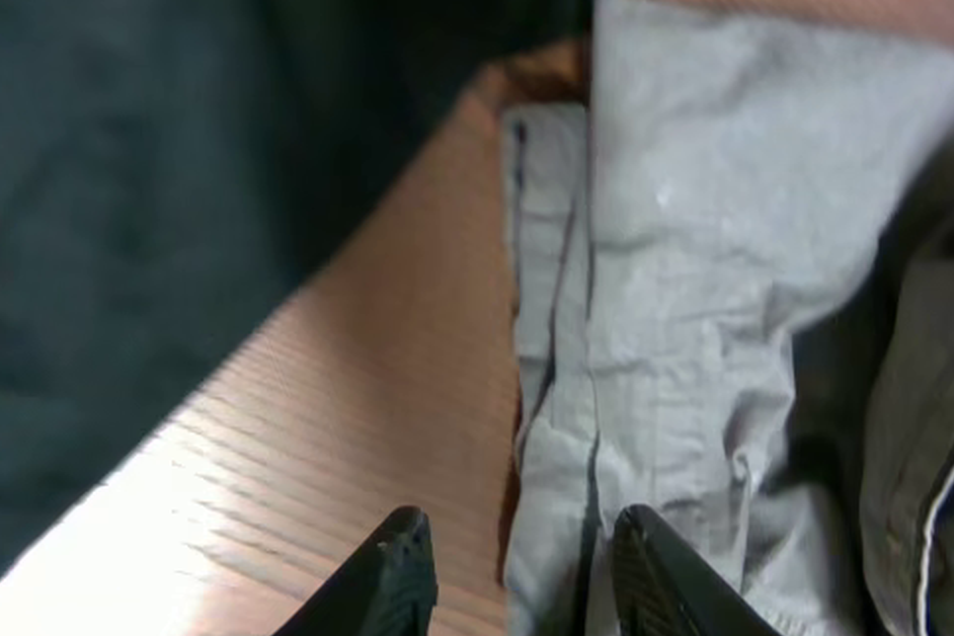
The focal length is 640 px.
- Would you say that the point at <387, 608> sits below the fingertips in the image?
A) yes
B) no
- A
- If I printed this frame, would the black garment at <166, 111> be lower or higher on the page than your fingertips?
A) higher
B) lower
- A
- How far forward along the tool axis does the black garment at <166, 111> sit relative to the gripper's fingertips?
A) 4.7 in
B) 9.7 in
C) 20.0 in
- A
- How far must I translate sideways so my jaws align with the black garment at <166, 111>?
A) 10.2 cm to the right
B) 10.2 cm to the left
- B
